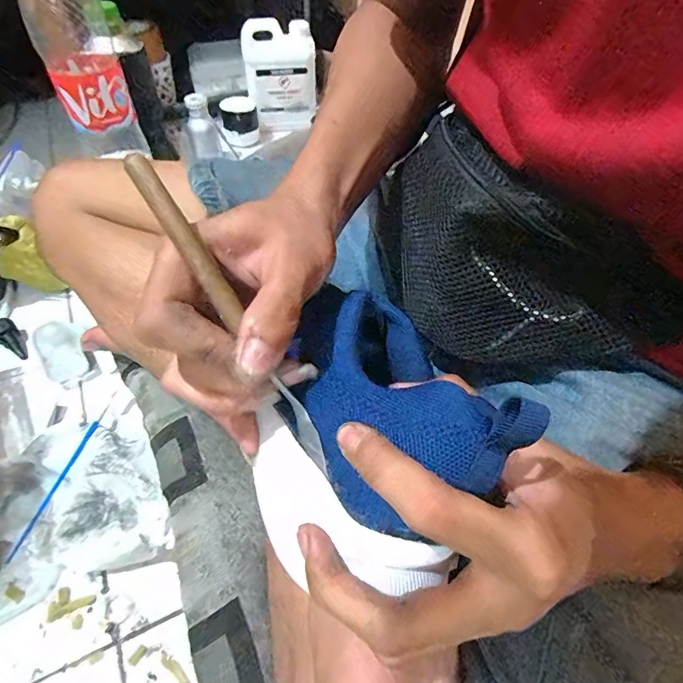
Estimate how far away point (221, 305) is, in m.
0.181
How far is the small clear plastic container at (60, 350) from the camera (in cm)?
48.3
